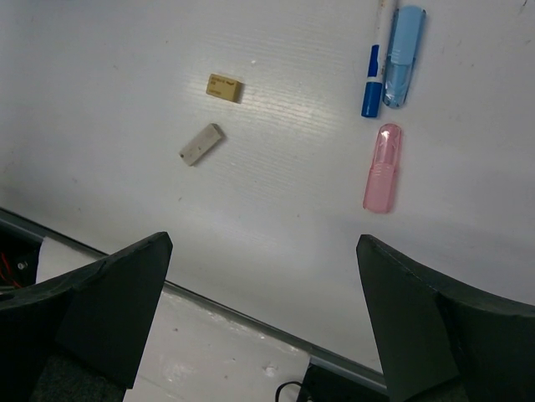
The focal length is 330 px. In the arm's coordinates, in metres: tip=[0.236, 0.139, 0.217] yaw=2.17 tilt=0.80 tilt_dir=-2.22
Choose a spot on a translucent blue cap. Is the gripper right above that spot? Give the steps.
Translucent blue cap: at (410, 18)
Where the gripper would land: (331, 194)
Error right in the picture ≈ 0.068 m
Error up in the picture ≈ 0.157 m
Picture right, in the arm's axes = (cos(yaw), sin(yaw)) = (cos(2.17), sin(2.17)) = (-0.564, 0.826)
Picture up, in the arm's axes = (-sin(yaw), cos(yaw)) = (-0.826, -0.564)
Move = error right × picture right + error up × picture up = 0.068 × (-0.564, 0.826) + 0.157 × (-0.826, -0.564) = (-0.168, -0.032) m
Target = tip + move = (0.236, 0.139) + (-0.168, -0.032) = (0.068, 0.107) m
Distance to move = √((-0.168)² + (-0.032)²) = 0.171 m
Lined up (within 0.02 m)? 0.171 ≥ 0.02, so no
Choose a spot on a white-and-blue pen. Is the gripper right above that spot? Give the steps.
White-and-blue pen: at (372, 91)
Where the gripper would land: (331, 194)
Error right in the picture ≈ 0.039 m
Error up in the picture ≈ 0.097 m
Picture right, in the arm's axes = (cos(yaw), sin(yaw)) = (cos(2.17), sin(2.17)) = (-0.564, 0.826)
Picture up, in the arm's axes = (-sin(yaw), cos(yaw)) = (-0.826, -0.564)
Move = error right × picture right + error up × picture up = 0.039 × (-0.564, 0.826) + 0.097 × (-0.826, -0.564) = (-0.102, -0.022) m
Target = tip + move = (0.236, 0.139) + (-0.102, -0.022) = (0.134, 0.117) m
Distance to move = √((-0.102)² + (-0.022)²) = 0.104 m
Lined up (within 0.02 m)? 0.104 ≥ 0.02, so no
